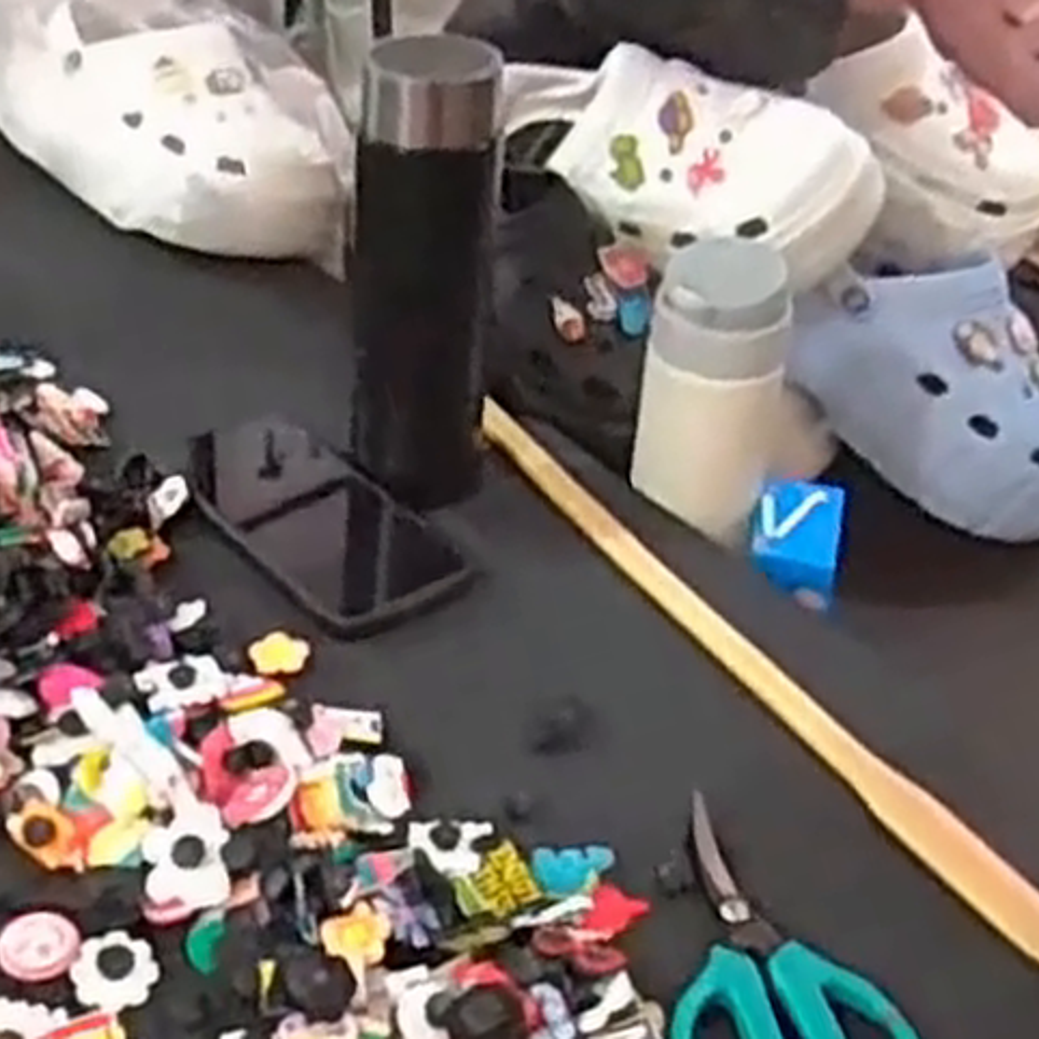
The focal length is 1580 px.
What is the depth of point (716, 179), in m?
0.829
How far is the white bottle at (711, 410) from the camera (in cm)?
74.7
